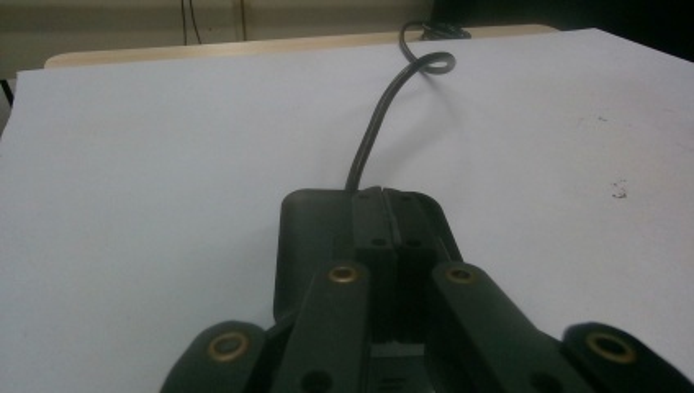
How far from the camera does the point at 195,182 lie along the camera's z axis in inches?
8.83

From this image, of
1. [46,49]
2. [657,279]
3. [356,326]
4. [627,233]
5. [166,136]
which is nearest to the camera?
[356,326]

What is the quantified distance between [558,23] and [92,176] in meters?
1.276

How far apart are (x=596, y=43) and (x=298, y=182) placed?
0.573m

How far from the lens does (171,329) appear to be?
0.155 metres

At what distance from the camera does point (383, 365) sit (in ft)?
0.268

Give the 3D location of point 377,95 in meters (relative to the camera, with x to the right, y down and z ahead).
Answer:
(0.028, -0.095, 0.335)

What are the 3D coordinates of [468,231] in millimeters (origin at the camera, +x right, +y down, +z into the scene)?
(72, 21, 212)

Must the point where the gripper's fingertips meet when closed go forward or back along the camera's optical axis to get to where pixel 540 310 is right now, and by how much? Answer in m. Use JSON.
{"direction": "forward", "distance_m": 0.061}

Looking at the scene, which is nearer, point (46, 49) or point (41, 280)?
point (41, 280)

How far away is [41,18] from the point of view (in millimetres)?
1067

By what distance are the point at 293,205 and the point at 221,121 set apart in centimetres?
16.7

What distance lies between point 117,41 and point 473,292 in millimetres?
1478

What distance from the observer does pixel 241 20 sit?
4.448ft

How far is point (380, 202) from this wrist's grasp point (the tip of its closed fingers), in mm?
6

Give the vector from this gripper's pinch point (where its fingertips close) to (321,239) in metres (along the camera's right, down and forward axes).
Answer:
(-0.018, 0.007, 0.005)

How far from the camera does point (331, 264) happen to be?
0.256 feet

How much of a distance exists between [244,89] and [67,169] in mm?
152

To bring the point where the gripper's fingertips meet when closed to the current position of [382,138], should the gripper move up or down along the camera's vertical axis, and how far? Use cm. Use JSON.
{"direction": "up", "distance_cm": 5.3}

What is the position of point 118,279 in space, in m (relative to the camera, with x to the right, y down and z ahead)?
(-0.110, 0.040, 0.170)

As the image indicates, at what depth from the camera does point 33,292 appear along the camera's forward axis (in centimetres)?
16.1

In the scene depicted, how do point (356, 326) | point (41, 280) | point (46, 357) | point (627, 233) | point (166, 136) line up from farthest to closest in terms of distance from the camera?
point (166, 136) > point (627, 233) > point (41, 280) > point (46, 357) > point (356, 326)

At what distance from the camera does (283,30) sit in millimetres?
1462

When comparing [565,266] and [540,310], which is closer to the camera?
[540,310]

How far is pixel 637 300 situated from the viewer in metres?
0.185

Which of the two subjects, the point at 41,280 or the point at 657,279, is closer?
the point at 41,280

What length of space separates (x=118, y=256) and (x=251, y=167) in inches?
3.68
